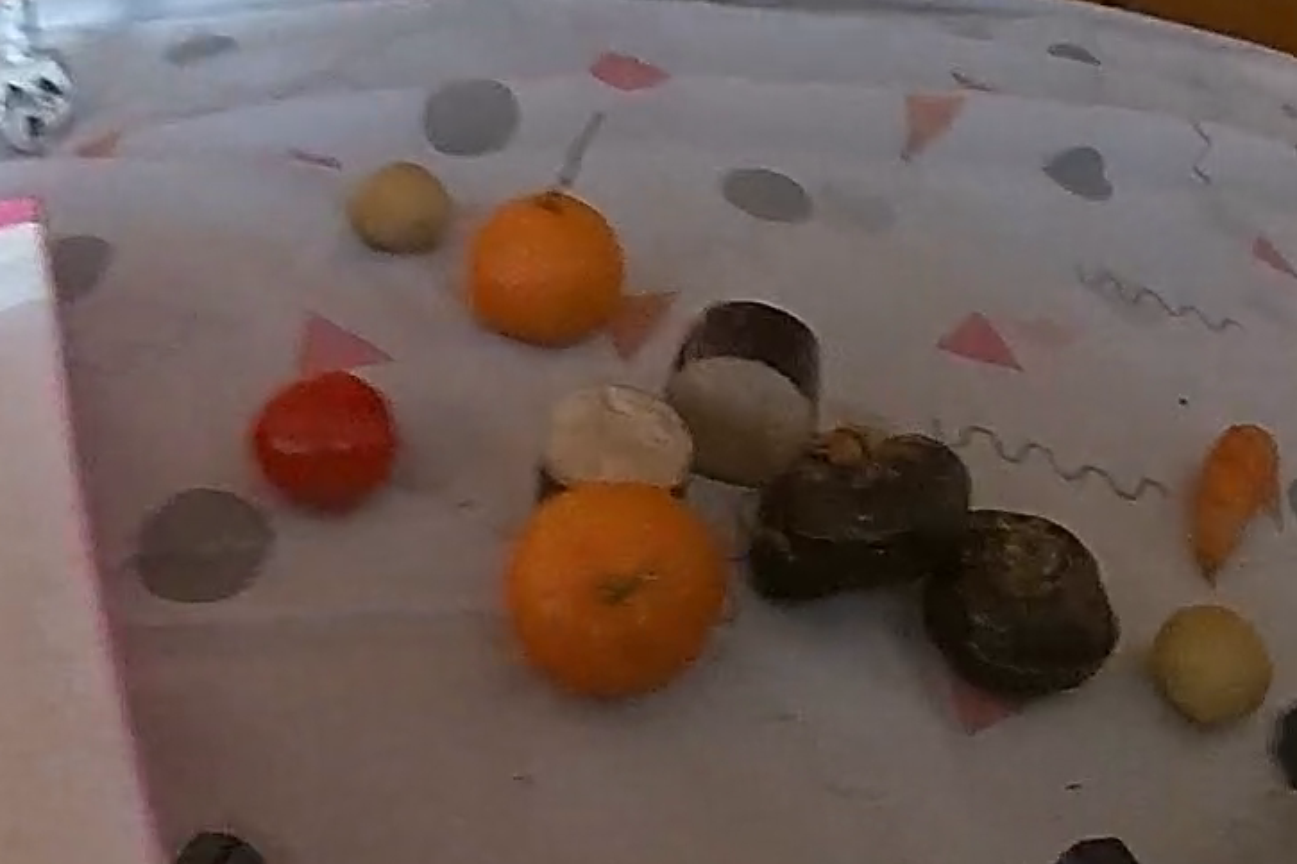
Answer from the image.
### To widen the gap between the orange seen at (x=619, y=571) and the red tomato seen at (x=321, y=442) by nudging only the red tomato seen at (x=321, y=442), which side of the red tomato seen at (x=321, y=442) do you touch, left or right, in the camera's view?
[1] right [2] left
1

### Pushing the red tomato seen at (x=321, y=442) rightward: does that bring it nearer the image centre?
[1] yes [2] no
1

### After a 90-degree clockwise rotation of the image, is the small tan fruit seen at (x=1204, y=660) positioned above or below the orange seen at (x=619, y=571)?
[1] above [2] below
2

